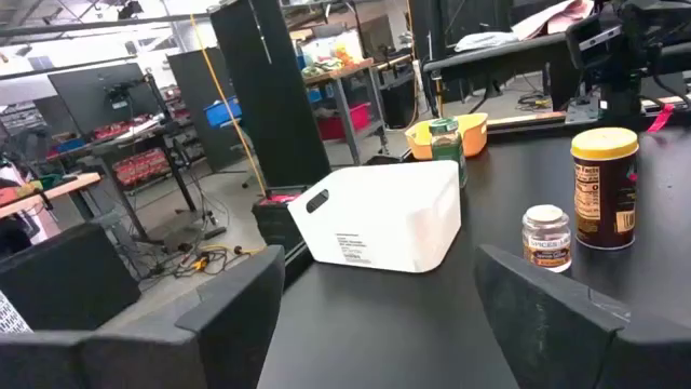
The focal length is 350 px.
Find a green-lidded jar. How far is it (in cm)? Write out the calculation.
Position in the image: (447, 141)
Edge pixels: (432, 156), (462, 151)
Size in the image = sqrt((462 - 432)^2 + (156 - 151)^2) = 30 px
Physical size: about 4.5 cm
Distance from the camera = focal length * physical size / size in the image = 350 * 4.5 / 30 = 52.5 cm
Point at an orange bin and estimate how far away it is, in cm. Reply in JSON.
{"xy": [471, 122], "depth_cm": 68.1}
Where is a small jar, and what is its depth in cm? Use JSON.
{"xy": [545, 219], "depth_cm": 31.5}
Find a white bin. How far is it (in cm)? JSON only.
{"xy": [384, 223], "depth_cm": 36.6}
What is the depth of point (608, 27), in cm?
48.1
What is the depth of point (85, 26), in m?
4.49
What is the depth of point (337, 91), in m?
3.00
